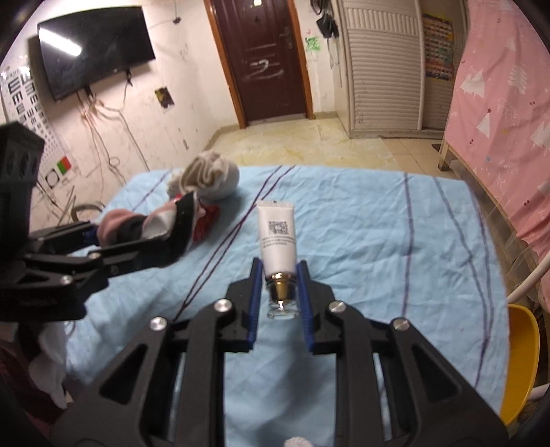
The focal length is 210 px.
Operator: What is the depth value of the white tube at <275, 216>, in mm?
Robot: 135 millimeters
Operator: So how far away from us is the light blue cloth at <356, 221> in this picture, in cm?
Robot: 19.1 centimeters
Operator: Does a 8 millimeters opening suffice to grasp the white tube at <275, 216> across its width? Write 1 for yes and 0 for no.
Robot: 0
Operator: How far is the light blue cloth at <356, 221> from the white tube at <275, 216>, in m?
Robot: 0.093 meters
